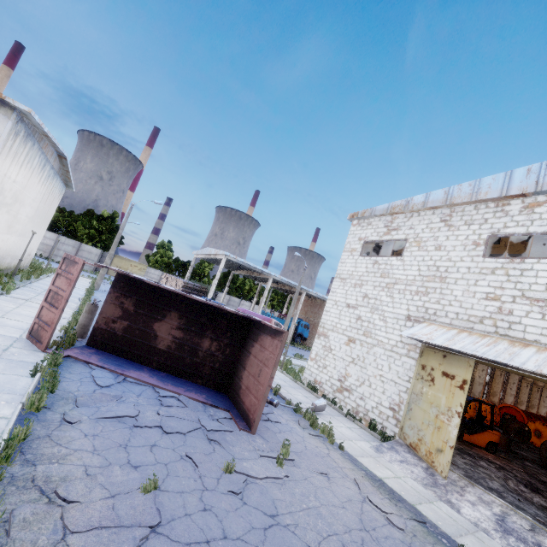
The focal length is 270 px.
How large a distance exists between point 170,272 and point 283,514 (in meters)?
57.9

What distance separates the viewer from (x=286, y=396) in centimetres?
1308

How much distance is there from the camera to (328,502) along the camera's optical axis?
20.0 ft

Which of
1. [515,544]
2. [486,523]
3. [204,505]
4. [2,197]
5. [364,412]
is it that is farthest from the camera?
[2,197]

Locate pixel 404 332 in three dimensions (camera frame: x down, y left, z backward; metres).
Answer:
(2.40, -5.38, -11.22)

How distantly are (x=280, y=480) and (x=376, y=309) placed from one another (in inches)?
395

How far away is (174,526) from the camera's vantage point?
4.17 meters

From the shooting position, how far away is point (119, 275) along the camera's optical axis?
34.3 ft

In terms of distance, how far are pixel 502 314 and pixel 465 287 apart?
5.37ft

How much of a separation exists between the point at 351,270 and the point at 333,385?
670 centimetres

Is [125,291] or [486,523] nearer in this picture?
[486,523]

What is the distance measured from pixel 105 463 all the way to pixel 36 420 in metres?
1.83

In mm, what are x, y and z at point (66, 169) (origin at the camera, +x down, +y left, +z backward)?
(-8003, 15973, -21078)

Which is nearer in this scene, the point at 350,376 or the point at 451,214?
the point at 451,214

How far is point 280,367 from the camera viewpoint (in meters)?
18.7

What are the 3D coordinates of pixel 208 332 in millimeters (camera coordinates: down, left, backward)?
(2221, 2480, -10375)

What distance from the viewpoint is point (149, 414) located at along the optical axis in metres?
7.14

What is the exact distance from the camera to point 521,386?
1391 inches

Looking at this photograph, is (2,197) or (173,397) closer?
(173,397)

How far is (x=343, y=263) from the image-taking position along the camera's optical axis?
17.5m

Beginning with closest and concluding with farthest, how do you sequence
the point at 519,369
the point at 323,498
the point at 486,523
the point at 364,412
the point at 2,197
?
the point at 323,498 < the point at 486,523 < the point at 519,369 < the point at 364,412 < the point at 2,197

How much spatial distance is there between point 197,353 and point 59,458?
5.63 m

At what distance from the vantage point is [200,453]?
6082 mm
